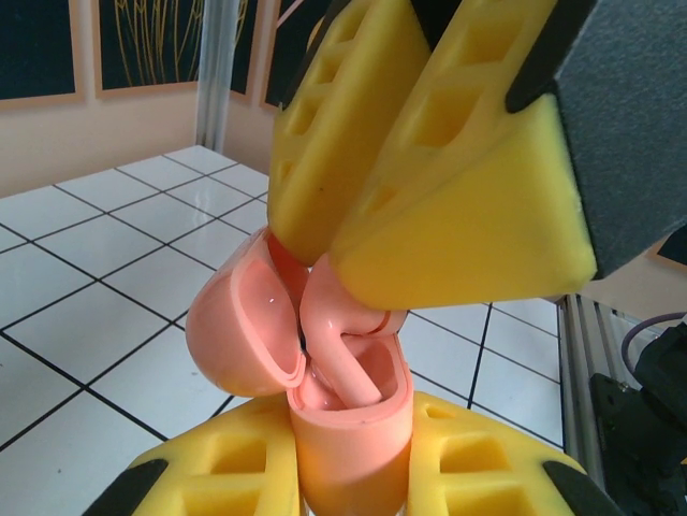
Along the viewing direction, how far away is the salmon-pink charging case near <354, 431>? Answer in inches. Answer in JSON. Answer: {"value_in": 2.6}
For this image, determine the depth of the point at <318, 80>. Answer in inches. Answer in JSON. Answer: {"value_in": 3.8}
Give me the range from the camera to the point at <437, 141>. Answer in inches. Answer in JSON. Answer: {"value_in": 2.7}
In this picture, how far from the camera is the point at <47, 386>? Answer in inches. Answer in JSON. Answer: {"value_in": 13.2}
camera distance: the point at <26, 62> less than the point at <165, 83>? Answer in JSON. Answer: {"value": true}
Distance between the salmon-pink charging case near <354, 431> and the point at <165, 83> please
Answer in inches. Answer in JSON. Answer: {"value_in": 30.6}
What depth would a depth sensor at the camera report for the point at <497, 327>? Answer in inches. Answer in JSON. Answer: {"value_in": 22.4}
